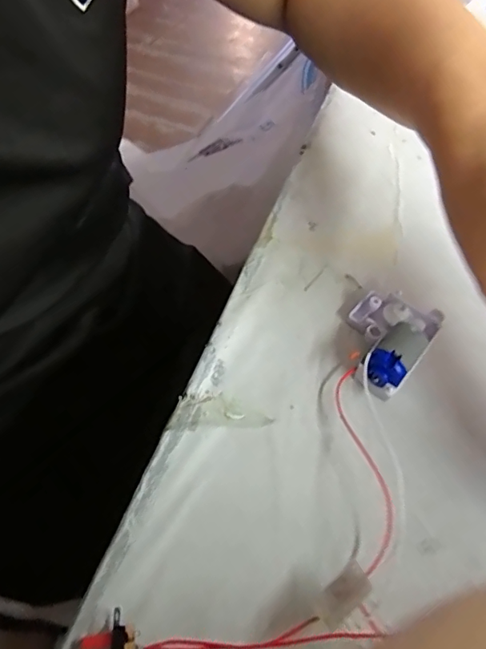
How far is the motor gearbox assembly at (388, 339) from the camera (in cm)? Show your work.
Opposite edges: (436, 310), (378, 397)
Actual span ≈ 4.5 cm
Span in pixels = √((436 − 378)² + (397 − 310)²) = 105 px
Focal length ≈ 480 px
Depth = focal length × actual span / span in pixels = 480 × 4.5 / 105 = 20.6 cm
